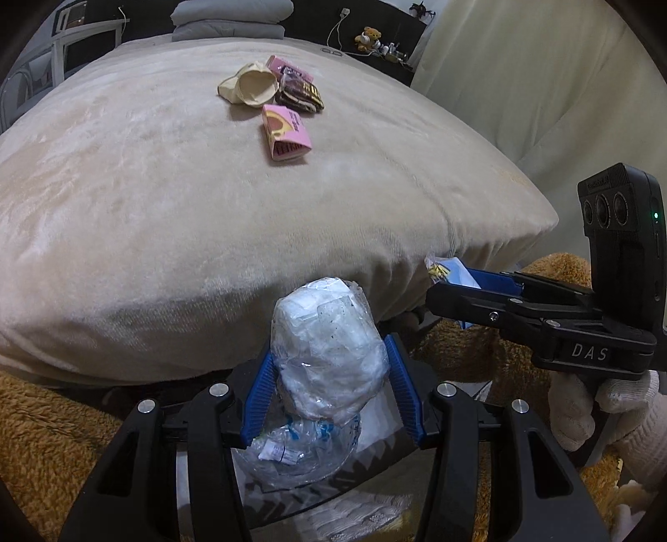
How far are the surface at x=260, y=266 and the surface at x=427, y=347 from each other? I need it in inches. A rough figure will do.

15 in

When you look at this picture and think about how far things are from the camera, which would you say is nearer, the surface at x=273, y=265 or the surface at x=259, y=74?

The surface at x=273, y=265, by the look of it.

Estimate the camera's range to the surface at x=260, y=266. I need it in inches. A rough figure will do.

About 6 in.

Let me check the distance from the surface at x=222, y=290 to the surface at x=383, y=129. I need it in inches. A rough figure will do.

Just about 13 in.

